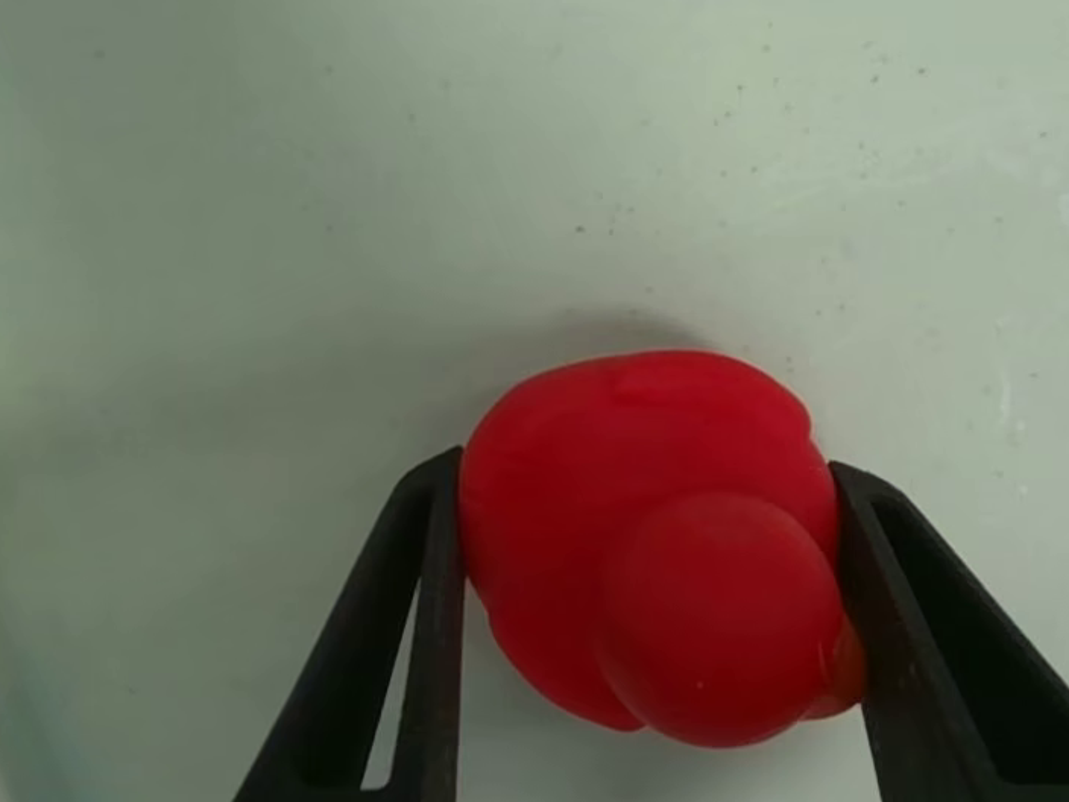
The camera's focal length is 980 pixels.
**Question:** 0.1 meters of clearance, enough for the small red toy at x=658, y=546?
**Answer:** yes

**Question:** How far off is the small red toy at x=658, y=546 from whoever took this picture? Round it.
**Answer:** Depth: 0.11 meters.

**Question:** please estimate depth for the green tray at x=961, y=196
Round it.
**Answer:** Depth: 0.12 meters.

